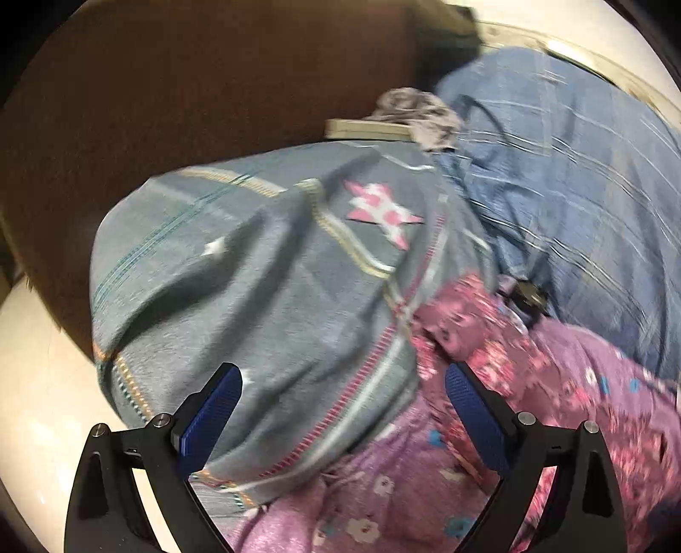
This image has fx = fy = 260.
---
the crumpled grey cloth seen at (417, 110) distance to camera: 10.8 inches.
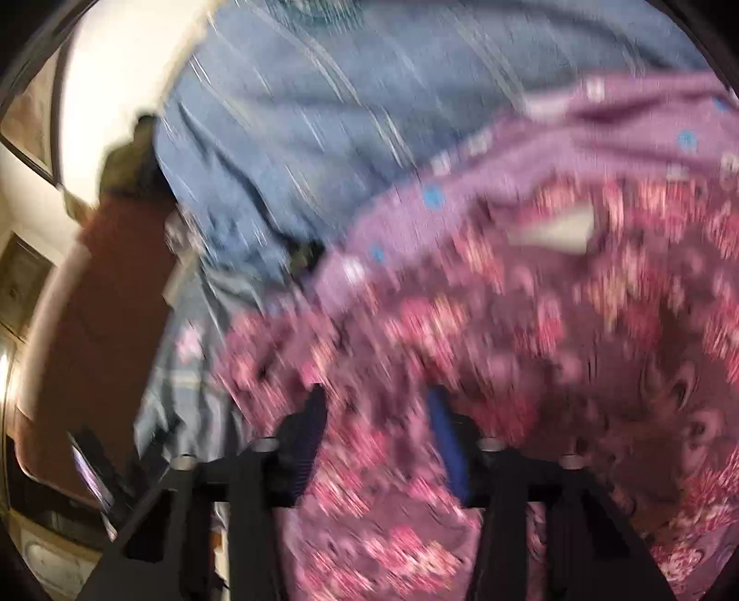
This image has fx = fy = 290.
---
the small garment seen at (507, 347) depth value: 6.3 inches.
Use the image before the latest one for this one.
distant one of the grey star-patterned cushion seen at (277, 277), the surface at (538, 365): The surface at (538, 365).
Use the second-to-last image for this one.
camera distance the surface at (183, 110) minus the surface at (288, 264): 3.2 inches.
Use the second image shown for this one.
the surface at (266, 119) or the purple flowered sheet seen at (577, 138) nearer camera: The purple flowered sheet seen at (577, 138).
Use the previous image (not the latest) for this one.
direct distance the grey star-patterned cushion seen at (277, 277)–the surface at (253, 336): 1.1 inches.
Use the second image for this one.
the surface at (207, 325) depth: 16.3 inches.
